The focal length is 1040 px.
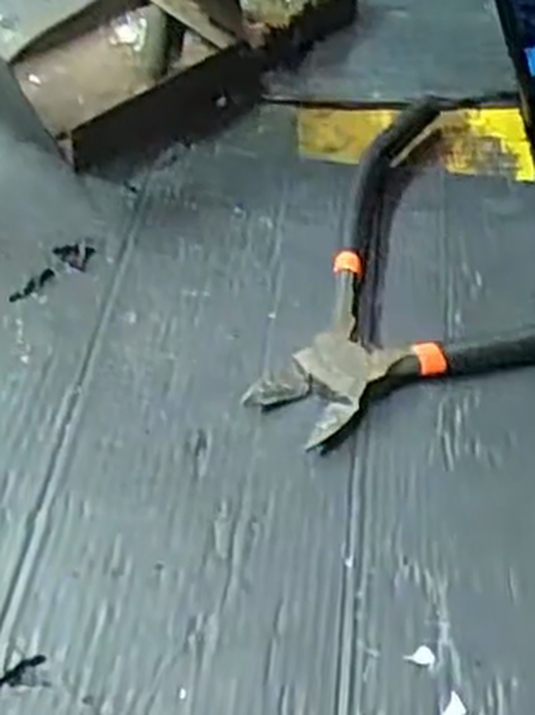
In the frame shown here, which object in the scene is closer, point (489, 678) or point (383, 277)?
point (489, 678)

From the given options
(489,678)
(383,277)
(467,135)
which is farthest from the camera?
(467,135)

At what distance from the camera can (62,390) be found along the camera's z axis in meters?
0.30

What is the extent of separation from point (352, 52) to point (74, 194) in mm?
140

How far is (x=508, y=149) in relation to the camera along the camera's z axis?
0.39 metres

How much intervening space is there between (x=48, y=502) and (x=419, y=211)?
16.6 cm

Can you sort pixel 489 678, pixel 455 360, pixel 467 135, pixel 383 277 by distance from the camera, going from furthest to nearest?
1. pixel 467 135
2. pixel 383 277
3. pixel 455 360
4. pixel 489 678

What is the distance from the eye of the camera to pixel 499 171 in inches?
14.92

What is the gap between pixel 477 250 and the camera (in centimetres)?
34.9

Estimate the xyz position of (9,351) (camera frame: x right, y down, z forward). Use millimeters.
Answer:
(-75, -2, 311)

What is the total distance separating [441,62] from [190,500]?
0.778ft

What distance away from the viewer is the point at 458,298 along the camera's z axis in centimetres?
33.3

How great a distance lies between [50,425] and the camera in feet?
0.96

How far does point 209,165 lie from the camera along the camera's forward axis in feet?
1.23

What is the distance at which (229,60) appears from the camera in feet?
1.32

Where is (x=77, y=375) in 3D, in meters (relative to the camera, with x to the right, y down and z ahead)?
(-0.054, 0.005, 0.305)

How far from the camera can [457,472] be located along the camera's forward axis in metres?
0.29

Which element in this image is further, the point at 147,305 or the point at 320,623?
the point at 147,305

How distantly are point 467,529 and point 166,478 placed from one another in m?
0.08

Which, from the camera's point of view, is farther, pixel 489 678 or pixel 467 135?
pixel 467 135

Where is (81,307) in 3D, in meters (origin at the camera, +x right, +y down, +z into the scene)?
(-0.057, -0.016, 0.322)

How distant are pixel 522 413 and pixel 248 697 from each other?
0.375 ft
